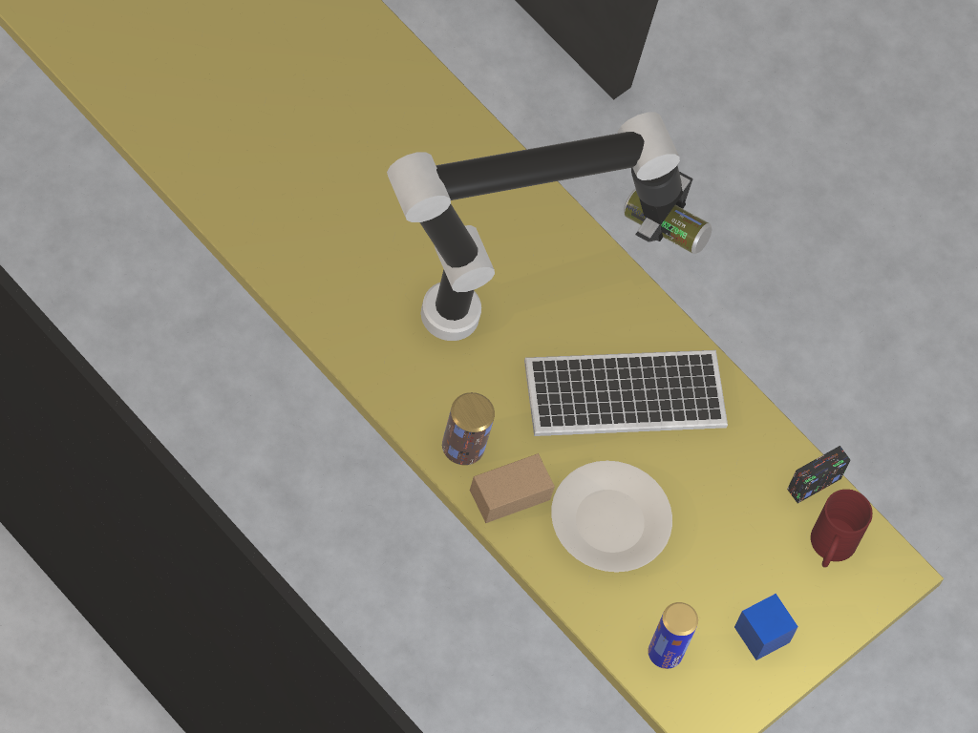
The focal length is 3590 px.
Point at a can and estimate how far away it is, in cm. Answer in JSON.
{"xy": [674, 225], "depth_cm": 551.3}
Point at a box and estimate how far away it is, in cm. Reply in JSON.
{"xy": [818, 474], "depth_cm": 543.0}
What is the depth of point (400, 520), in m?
6.101
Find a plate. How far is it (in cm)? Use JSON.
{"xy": [611, 516], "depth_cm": 542.6}
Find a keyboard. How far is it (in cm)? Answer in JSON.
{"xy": [625, 392], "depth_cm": 551.1}
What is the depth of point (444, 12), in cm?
658.4
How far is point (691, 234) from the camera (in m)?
5.502
